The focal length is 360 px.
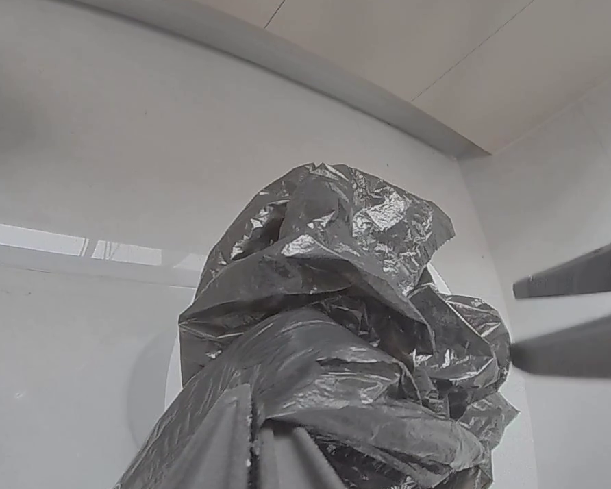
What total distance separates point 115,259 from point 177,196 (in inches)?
4.80

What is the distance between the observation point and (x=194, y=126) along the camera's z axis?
498 mm

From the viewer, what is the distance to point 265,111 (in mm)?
608

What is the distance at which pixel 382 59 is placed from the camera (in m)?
0.617

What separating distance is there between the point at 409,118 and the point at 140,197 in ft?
2.345

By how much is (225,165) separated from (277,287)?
1.386ft

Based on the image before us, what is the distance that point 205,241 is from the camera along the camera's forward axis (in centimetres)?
44.1

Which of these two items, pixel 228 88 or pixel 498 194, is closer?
pixel 228 88

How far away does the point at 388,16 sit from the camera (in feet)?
1.729

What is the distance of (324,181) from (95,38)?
534mm

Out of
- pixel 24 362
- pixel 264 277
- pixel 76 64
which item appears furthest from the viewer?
pixel 76 64

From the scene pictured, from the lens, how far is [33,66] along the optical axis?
358 millimetres

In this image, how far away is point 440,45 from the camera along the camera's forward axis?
0.598m

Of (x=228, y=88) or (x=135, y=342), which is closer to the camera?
(x=135, y=342)

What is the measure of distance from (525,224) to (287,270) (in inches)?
39.16

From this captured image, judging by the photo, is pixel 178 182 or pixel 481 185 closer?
pixel 178 182

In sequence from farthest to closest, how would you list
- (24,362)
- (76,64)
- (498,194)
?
(498,194) > (76,64) > (24,362)

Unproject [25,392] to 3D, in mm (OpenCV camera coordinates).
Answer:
(-254, 147, 256)

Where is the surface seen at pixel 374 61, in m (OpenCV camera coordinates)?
(0.139, -0.342, 0.622)

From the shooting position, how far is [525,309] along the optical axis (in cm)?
89.6

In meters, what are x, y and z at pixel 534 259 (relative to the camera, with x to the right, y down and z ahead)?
(0.613, 0.050, 0.879)

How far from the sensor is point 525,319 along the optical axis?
0.890 metres

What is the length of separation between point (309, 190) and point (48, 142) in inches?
15.19
